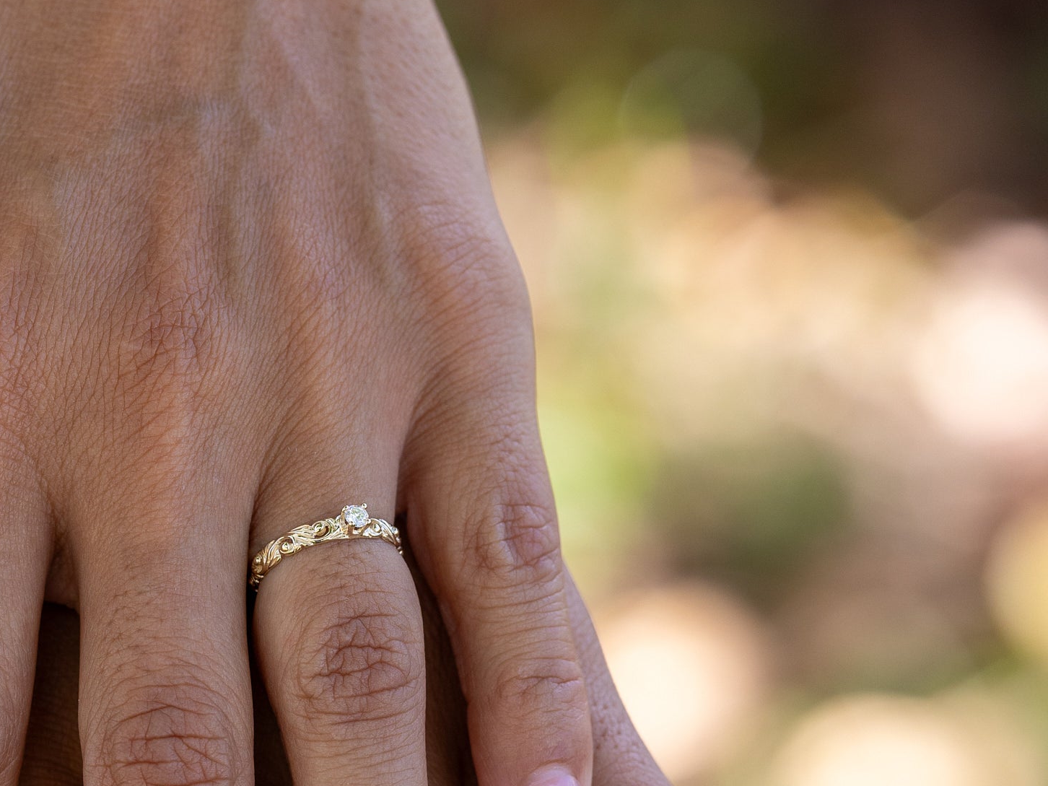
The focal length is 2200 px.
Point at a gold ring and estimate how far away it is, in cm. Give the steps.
Location: (324, 535)
Edge pixels: (253, 559), (385, 519)
Size in pixels = sqrt((385 - 253)^2 + (559 - 519)^2) = 138 px
Real size: about 1.7 cm
Distance = focal length * real size / size in pixels = 2200 * 1.7 / 138 = 27.1 cm
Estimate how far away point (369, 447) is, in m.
0.277
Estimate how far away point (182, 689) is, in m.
0.262
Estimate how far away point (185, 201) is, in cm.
27.6
